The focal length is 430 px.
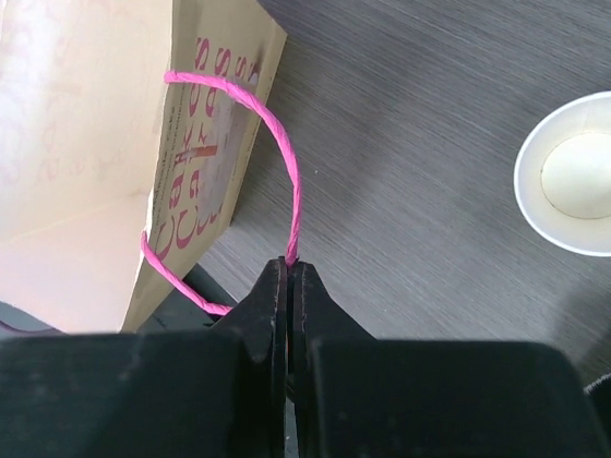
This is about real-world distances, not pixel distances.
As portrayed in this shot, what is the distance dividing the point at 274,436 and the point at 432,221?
1.046 ft

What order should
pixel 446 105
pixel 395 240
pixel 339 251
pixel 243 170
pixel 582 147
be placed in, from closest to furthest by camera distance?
pixel 582 147 → pixel 446 105 → pixel 395 240 → pixel 339 251 → pixel 243 170

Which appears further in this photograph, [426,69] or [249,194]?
[249,194]

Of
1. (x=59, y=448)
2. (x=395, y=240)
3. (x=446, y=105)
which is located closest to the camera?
(x=59, y=448)

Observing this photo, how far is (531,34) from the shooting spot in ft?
1.033

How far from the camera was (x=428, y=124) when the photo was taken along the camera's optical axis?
35.7cm

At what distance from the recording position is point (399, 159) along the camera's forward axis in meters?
0.372

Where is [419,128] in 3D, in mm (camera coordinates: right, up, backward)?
(97, 86, -361)

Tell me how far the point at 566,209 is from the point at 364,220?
6.27 inches

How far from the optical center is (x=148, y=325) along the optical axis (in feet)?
1.779

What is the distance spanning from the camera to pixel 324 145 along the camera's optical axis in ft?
1.327

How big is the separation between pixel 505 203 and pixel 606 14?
0.145 metres

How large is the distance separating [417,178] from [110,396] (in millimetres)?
356

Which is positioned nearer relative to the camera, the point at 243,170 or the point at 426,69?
the point at 426,69

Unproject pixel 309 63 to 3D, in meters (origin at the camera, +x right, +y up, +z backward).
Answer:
(0.004, 0.158, -0.404)

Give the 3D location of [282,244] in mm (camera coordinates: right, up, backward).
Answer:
(-24, -16, -439)

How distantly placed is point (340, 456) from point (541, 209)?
290mm

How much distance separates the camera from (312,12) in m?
0.397

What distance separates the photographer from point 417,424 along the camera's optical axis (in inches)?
1.22

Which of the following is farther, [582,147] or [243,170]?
[243,170]

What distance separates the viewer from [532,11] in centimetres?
31.3

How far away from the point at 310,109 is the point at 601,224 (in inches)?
10.06

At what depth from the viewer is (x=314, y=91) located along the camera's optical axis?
404 mm
